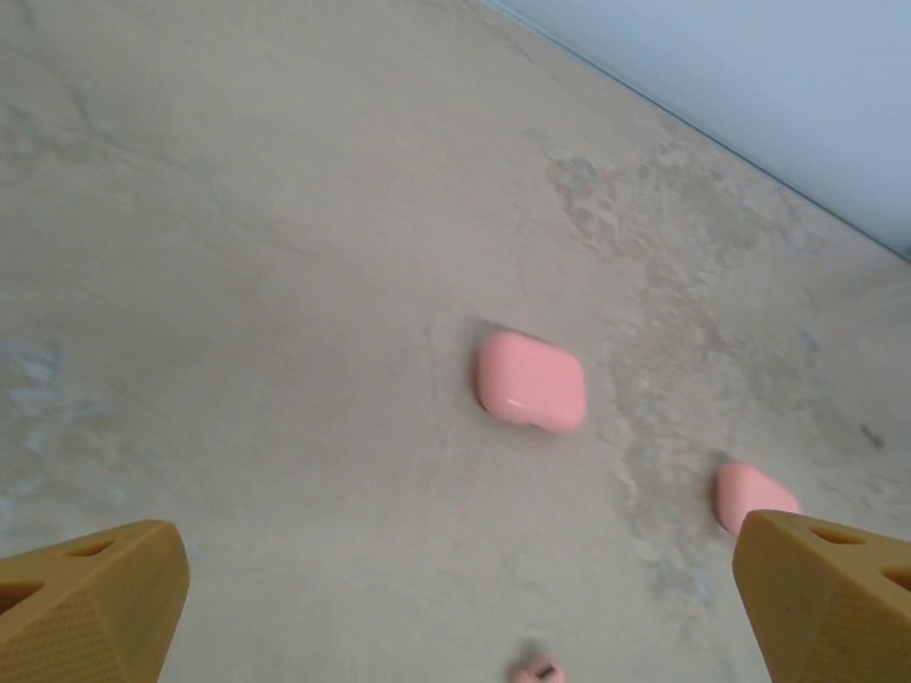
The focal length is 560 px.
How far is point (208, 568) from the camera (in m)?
0.186
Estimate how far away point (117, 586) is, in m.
0.079
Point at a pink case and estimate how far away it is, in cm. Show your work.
Position in the image: (530, 380)
Opposite edges: (523, 423), (542, 341)
Size in pixels = √((542 - 523)² + (423 - 341)²) = 84 px
Real size ≈ 4.3 cm
Depth = focal length × real size / size in pixels = 560 × 4.3 / 84 = 28.7 cm
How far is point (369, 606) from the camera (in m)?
0.208
